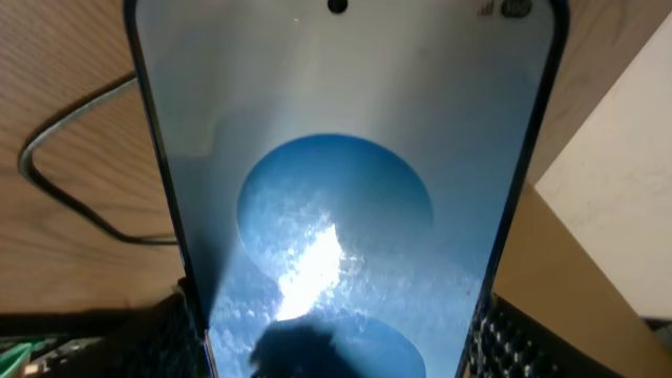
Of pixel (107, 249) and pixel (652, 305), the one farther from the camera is pixel (652, 305).
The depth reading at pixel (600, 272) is 78.8 cm.
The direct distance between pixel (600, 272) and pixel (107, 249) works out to 96.0 cm.
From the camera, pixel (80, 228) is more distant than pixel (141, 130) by 5.4 cm.
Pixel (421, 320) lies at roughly 8.4 cm from the camera.
